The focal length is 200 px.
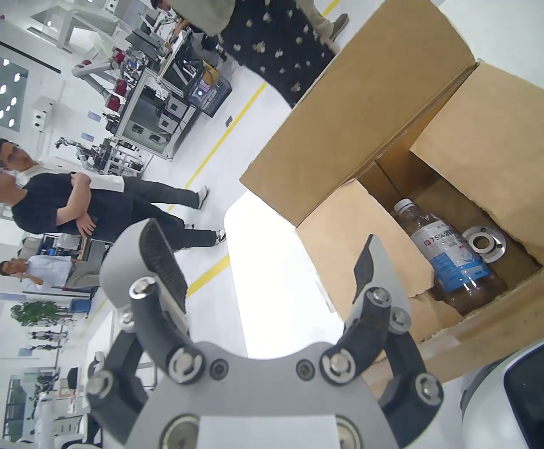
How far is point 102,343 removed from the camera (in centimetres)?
144.6

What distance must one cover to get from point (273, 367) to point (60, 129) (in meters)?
7.79

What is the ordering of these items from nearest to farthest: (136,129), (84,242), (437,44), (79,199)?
(437,44) < (79,199) < (136,129) < (84,242)

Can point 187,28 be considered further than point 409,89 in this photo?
Yes

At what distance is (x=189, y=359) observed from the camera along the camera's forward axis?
62 mm

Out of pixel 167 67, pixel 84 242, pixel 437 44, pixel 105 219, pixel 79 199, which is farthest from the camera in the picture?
pixel 84 242

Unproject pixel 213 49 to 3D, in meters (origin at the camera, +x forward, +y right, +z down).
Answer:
(2.780, -0.739, -2.530)

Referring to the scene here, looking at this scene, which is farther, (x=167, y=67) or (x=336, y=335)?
(x=167, y=67)

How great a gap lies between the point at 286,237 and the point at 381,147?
33.7cm

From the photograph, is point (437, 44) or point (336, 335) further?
point (336, 335)

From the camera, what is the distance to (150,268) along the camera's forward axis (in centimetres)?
8.5

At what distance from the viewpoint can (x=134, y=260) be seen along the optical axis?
0.270ft

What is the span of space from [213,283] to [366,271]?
1799mm

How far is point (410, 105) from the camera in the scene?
227 mm

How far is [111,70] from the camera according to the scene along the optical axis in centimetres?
286.8

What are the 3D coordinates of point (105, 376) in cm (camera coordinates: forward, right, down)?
(6.5, -5.5, 5.2)

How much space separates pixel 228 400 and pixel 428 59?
32.9 cm

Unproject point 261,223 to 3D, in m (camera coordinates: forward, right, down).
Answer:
(0.632, -0.009, -0.008)

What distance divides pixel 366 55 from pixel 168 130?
347.7cm

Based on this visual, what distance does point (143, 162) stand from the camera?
4.76 m

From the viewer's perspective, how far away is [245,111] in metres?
2.11

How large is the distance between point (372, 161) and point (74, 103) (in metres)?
7.82

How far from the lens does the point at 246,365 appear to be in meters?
0.06
